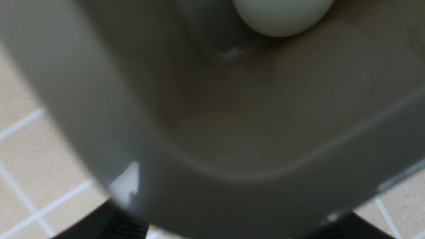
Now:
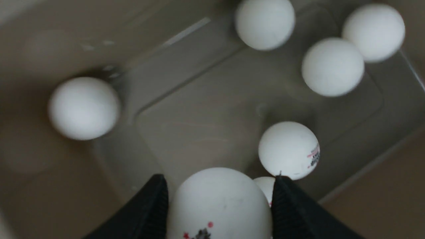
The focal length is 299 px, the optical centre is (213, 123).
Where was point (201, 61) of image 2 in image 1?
out of view
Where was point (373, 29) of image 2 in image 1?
out of view
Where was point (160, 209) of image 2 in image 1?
on the gripper
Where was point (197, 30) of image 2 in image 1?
out of view
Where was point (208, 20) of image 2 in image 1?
out of view
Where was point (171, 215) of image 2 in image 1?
on the gripper
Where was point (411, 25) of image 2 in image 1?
out of view
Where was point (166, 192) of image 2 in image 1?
on the gripper
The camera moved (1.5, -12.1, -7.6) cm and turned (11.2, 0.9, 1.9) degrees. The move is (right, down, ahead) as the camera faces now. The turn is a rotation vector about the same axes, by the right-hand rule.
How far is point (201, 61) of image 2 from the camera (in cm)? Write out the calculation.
In image 1: out of view, so can't triangulate
Depth by eye ≈ 23.5 cm
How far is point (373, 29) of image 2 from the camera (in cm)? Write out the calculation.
In image 1: out of view, so can't triangulate
Depth by eye ≈ 21.4 cm
